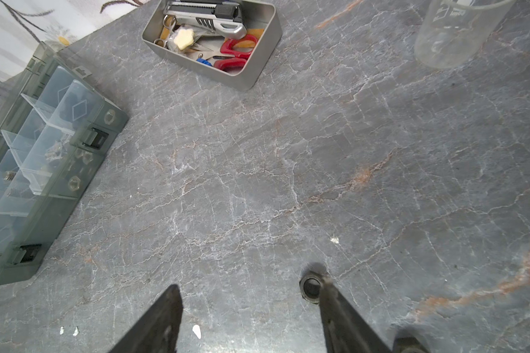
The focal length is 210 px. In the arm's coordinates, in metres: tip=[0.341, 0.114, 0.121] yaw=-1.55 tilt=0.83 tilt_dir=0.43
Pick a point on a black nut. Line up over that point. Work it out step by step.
Black nut: pixel (310, 287)
Spot straight below the gripper: (295, 268)
Error right in the image ≈ 0.013 m
Error up in the image ≈ -0.013 m
Image right, in the arm's axes = (cos(yaw), sin(yaw)) = (cos(-1.55), sin(-1.55)) = (0.021, -1.000)
Image up, in the arm's axes = (-sin(yaw), cos(yaw)) = (1.000, 0.021)
Move = error right * image right + error up * image up = 0.013 * (0.021, -1.000) + (-0.013) * (1.000, 0.021) = (-0.013, -0.013) m
New position = tip + move = (0.341, 0.114) + (-0.013, -0.013) = (0.328, 0.101) m
Distance to move = sqrt((-0.013)^2 + (-0.013)^2) = 0.018 m
Lined up before moving (within 0.02 m)? 0.018 < 0.02, so yes
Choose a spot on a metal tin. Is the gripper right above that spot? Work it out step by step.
Metal tin: pixel (211, 38)
Spot straight below the gripper: (295, 268)
Error right in the image ≈ -0.096 m
Error up in the image ≈ 0.280 m
Image right, in the arm's axes = (cos(yaw), sin(yaw)) = (cos(-1.55), sin(-1.55)) = (0.021, -1.000)
Image up, in the arm's axes = (-sin(yaw), cos(yaw)) = (1.000, 0.021)
Move = error right * image right + error up * image up = -0.096 * (0.021, -1.000) + 0.280 * (1.000, 0.021) = (0.278, 0.102) m
New position = tip + move = (0.341, 0.114) + (0.278, 0.102) = (0.619, 0.216) m
Distance to move = sqrt(0.278^2 + 0.102^2) = 0.296 m
Lined up (within 0.02 m)? 0.296 >= 0.02, so no
